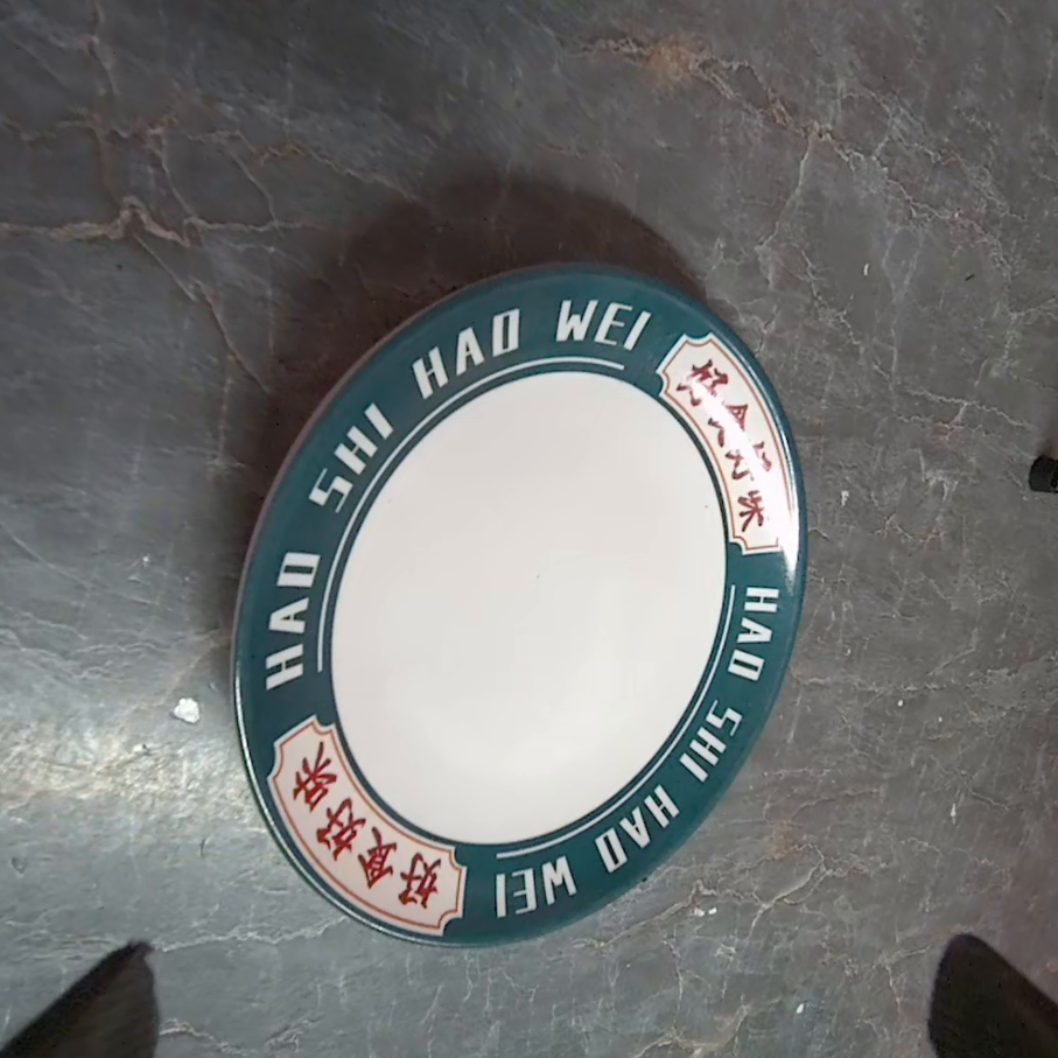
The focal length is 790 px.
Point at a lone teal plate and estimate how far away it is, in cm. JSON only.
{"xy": [524, 608], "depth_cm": 23.6}
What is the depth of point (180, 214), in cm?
17.3
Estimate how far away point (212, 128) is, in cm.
17.3
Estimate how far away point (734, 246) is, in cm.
25.7
